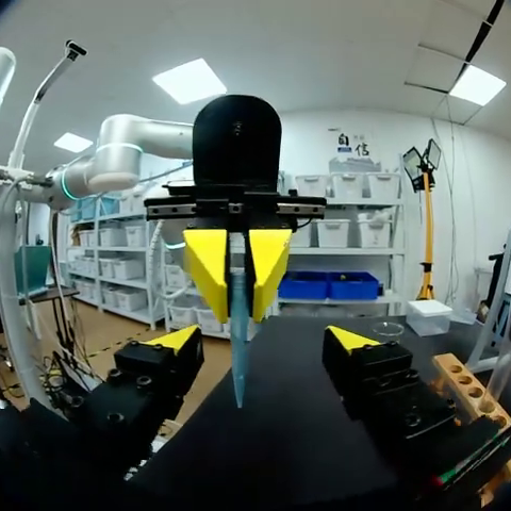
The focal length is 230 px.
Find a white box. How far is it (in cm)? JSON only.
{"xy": [331, 231], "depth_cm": 179.7}
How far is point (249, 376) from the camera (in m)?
0.362
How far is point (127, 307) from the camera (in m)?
2.449
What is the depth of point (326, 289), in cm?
178.6
